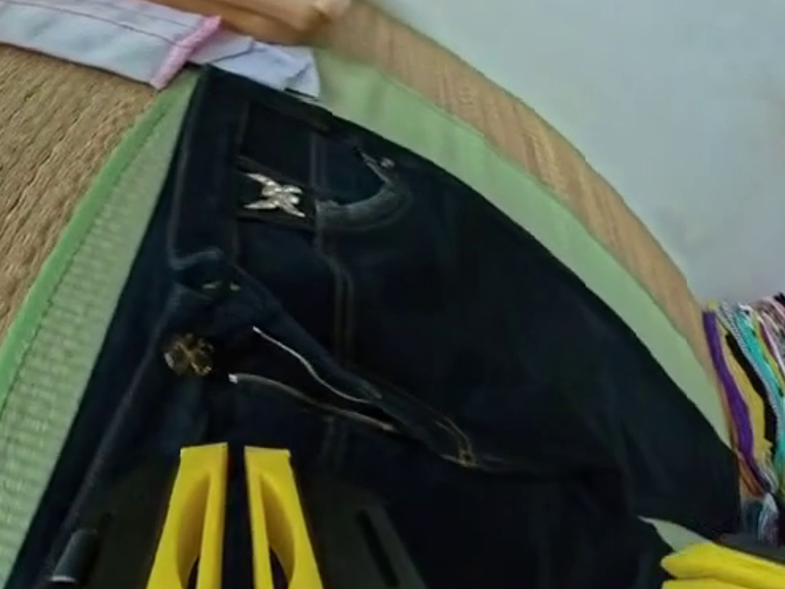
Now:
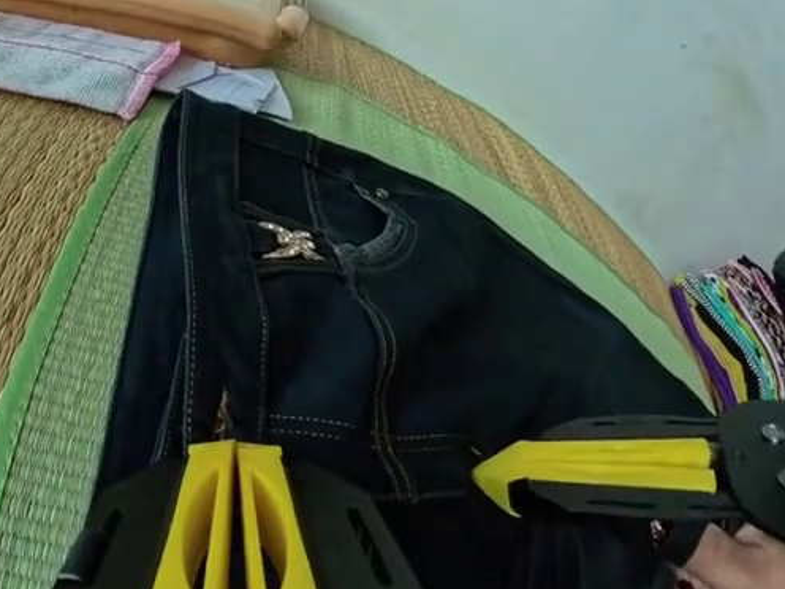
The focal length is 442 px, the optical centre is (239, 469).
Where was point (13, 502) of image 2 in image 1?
[11, 412]
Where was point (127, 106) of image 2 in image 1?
[158, 76]
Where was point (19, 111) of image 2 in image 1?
[59, 75]
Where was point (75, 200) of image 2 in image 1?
[99, 160]
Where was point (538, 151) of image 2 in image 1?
[581, 155]
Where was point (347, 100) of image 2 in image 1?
[380, 84]
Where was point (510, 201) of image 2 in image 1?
[536, 199]
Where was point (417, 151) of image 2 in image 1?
[444, 139]
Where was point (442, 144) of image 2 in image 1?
[473, 136]
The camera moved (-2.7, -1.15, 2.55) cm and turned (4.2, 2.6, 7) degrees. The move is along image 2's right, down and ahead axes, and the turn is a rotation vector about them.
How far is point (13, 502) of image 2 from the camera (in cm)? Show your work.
In image 1: (11, 412)
Lens distortion: too large to triangulate
Estimated depth ≈ 15.3 cm
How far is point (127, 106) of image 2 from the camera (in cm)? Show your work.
In image 1: (158, 76)
Lens distortion: too large to triangulate
Estimated depth ≈ 23.4 cm
